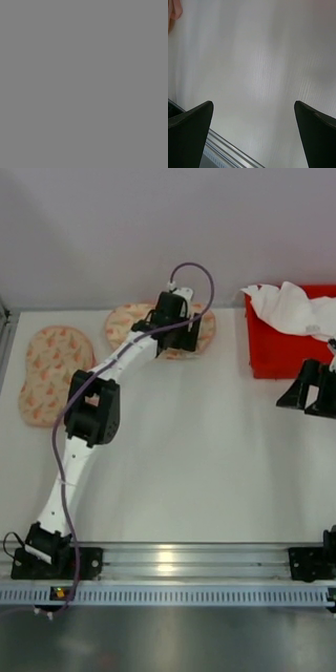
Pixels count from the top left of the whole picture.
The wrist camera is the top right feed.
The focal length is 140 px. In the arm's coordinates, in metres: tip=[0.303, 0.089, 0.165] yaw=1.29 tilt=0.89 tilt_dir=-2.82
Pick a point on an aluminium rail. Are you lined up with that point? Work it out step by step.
Aluminium rail: pixel (225, 147)
Going straight down, the gripper lands at: (298, 84)
Offset right in the image ≈ -0.233 m
Offset up in the image ≈ -0.237 m
Image right, in the arm's axes = (cos(yaw), sin(yaw)) = (cos(1.29), sin(1.29)) = (0.277, 0.961)
Image up, in the arm's axes = (-sin(yaw), cos(yaw)) = (-0.961, 0.277)
Move = offset right × image right + offset up × image up = -0.233 × (0.277, 0.961) + (-0.237) × (-0.961, 0.277) = (0.163, -0.290) m
Target = tip + move = (0.303, 0.089) + (0.163, -0.290) = (0.466, -0.201) m
Length of the move = √(0.163² + (-0.290)²) = 0.333 m
Lined up (within 0.02 m)? 0.333 ≥ 0.02, so no
